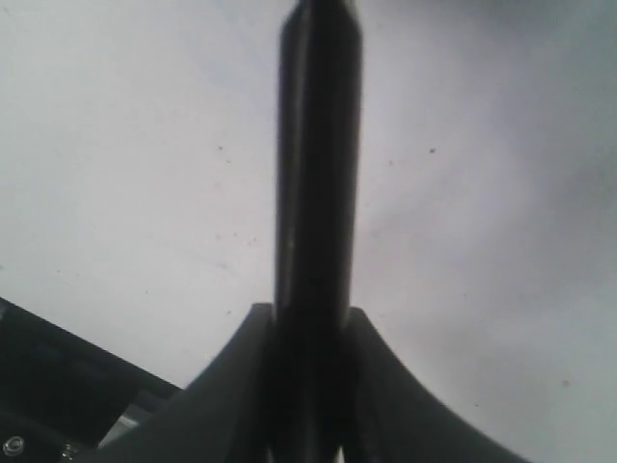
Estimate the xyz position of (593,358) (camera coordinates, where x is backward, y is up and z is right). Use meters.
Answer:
(-0.167, -0.052, 0.099)

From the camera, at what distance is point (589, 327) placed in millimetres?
157

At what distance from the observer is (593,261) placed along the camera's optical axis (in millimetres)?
139

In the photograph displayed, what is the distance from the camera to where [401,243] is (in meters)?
0.151

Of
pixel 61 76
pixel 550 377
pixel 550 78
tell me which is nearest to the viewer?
pixel 550 78

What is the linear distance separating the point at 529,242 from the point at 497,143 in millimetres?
37

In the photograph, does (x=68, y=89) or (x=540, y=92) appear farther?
(x=68, y=89)

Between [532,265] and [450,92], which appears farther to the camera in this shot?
[532,265]

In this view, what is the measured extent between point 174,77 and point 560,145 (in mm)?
100

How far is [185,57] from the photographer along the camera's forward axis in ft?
0.404

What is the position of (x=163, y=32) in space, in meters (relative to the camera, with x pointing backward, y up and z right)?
(-0.120, 0.044, -0.036)

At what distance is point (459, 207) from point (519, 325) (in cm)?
5.7

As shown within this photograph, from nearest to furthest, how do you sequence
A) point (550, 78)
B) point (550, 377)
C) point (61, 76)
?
point (550, 78) < point (61, 76) < point (550, 377)

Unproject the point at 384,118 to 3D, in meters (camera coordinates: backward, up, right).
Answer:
(-0.122, 0.023, 0.020)

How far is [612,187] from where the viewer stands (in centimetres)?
12.1

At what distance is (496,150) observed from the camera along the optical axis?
0.122 meters

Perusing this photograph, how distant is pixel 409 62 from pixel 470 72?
0.014 m

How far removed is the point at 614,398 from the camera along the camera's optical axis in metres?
0.180

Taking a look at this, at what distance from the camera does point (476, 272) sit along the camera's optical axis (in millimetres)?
152

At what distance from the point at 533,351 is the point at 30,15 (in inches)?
7.47

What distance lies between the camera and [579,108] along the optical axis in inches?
4.35

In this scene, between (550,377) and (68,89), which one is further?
(550,377)
